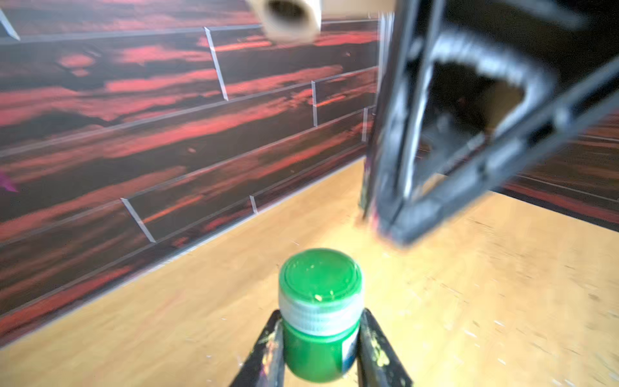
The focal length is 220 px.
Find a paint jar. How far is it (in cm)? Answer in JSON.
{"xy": [323, 302], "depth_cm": 6.7}
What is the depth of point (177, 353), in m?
0.314
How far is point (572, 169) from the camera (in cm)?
46.6
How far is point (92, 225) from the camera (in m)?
0.366
